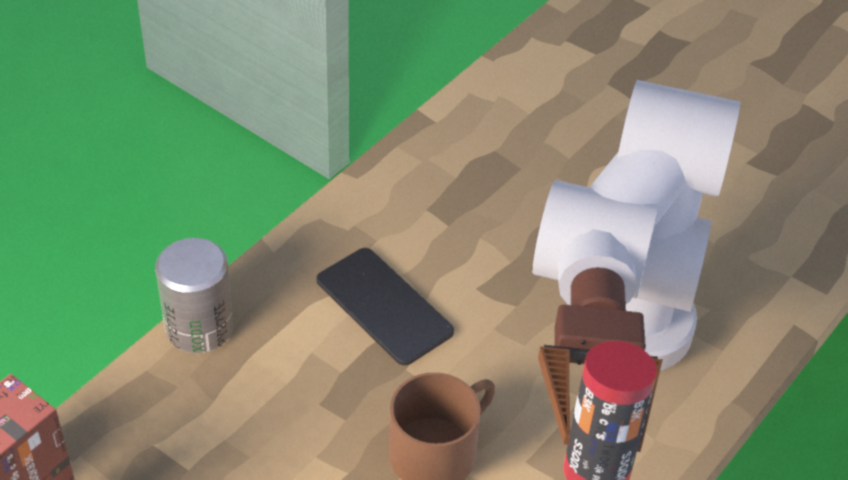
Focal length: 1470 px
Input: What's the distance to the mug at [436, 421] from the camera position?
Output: 1.52 meters
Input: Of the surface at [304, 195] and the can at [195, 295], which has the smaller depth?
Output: the can at [195, 295]
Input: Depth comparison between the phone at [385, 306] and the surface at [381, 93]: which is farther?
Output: the surface at [381, 93]
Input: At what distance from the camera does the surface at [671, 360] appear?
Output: 1.57 meters
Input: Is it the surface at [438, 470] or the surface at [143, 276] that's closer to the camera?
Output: the surface at [438, 470]
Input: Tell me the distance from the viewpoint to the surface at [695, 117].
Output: 1.43 meters
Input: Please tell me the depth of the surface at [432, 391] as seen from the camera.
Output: 1.48 meters
